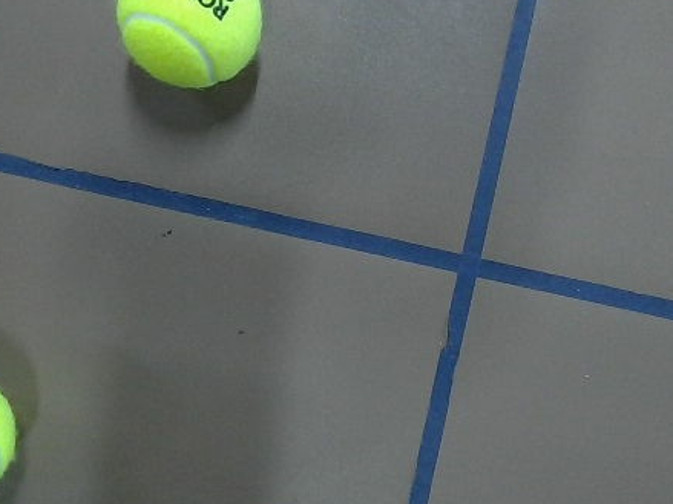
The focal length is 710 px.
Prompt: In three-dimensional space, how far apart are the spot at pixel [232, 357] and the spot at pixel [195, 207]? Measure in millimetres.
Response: 81 mm

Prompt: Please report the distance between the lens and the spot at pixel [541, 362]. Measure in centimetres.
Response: 37.2 cm

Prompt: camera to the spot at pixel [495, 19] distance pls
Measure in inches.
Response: 14.7 in

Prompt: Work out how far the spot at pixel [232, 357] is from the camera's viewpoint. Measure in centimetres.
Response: 37.4 cm

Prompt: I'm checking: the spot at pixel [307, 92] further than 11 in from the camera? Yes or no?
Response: yes

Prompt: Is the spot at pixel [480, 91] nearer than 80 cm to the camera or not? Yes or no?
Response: yes

